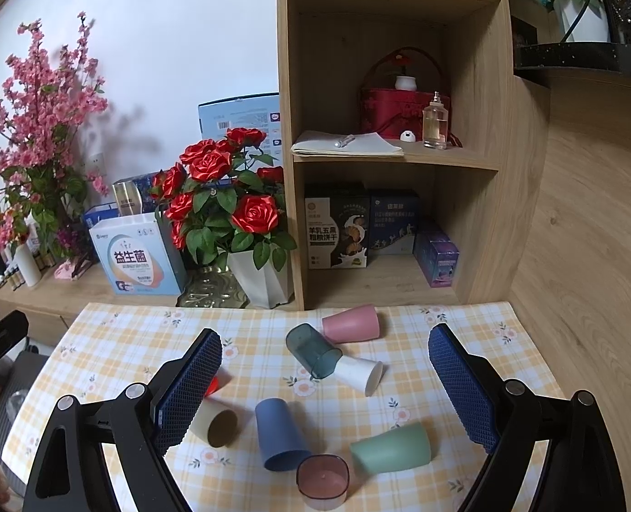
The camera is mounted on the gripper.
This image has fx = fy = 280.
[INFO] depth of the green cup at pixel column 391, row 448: 30 centimetres.
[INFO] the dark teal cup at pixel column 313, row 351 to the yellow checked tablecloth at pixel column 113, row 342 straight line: 50 centimetres.
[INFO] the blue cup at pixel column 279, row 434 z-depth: 32 centimetres.
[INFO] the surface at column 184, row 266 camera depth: 80 centimetres.
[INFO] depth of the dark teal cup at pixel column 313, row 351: 47 centimetres.
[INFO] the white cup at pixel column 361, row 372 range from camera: 43 centimetres.
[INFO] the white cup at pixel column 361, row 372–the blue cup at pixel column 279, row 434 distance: 17 centimetres.
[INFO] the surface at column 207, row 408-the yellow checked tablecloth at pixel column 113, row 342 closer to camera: The surface at column 207, row 408.
